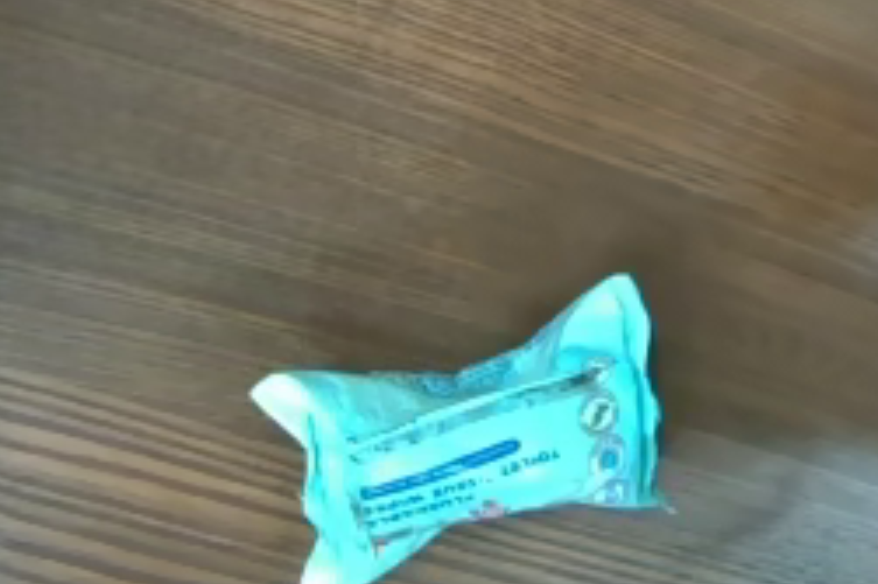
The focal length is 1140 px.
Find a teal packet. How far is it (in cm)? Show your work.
Pixel: (512, 435)
Opposite edges: (304, 486), (647, 388)
Apparent size = √((647 − 304)² + (486 − 388)²) = 357 px
True size ≈ 10.7 cm
Depth = focal length × true size / apparent size = 1140 × 10.7 / 357 = 34.2 cm
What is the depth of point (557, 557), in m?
0.394
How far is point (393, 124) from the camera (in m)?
0.361
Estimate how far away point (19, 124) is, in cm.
33.2
